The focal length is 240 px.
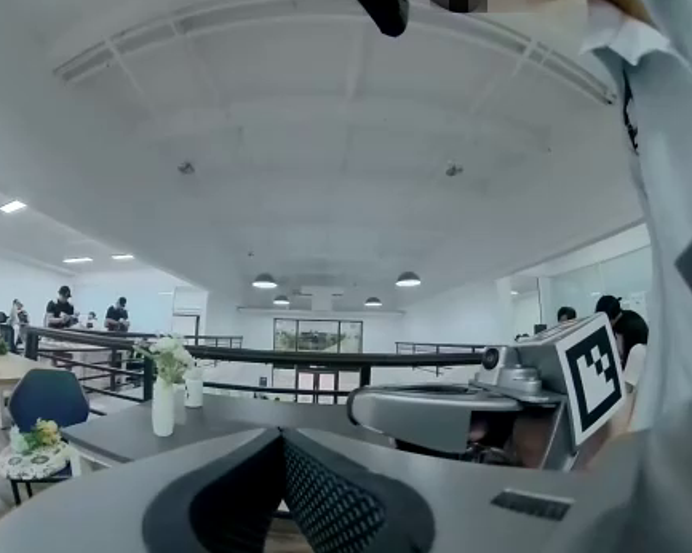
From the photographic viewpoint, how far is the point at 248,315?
6.857 meters

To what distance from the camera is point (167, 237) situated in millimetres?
3201

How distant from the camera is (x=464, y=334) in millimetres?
5260

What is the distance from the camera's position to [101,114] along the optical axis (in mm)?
1567

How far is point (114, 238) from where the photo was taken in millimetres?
2121

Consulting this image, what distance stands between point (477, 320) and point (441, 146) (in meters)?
3.517

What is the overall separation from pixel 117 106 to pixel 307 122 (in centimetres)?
232.8

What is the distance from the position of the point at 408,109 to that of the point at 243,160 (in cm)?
227.7

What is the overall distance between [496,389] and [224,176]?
4122 mm

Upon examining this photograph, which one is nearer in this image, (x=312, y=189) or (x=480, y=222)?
(x=312, y=189)

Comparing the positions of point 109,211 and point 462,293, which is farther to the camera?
point 462,293

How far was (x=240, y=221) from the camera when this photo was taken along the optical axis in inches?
178.13

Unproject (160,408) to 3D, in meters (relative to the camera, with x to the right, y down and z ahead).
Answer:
(-0.555, 0.405, 0.529)

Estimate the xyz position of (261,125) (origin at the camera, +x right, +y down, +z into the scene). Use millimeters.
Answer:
(-962, -1927, 2679)

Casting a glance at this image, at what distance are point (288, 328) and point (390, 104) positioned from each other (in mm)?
5927

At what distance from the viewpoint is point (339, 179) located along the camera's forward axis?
3803 millimetres

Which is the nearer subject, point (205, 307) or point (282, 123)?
point (282, 123)

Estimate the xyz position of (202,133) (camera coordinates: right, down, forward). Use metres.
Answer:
(-1.727, -1.916, 2.542)

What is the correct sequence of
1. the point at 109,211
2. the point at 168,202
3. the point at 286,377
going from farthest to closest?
the point at 286,377, the point at 168,202, the point at 109,211

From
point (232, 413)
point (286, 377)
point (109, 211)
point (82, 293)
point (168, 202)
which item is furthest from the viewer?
point (286, 377)

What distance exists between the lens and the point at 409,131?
300.6cm

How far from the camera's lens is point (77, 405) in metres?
0.635

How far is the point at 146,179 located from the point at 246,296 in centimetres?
474.8
